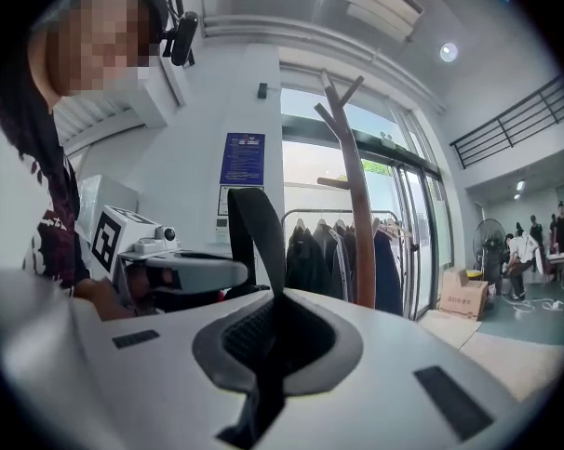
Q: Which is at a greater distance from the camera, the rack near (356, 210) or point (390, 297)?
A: Point (390, 297) is deeper.
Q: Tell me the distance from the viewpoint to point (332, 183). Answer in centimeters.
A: Maybe 29.0cm.
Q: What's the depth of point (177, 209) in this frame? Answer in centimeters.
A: Estimated at 83.6cm.
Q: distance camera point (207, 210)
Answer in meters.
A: 0.856m.
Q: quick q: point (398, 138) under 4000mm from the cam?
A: yes
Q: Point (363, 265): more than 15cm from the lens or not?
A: yes
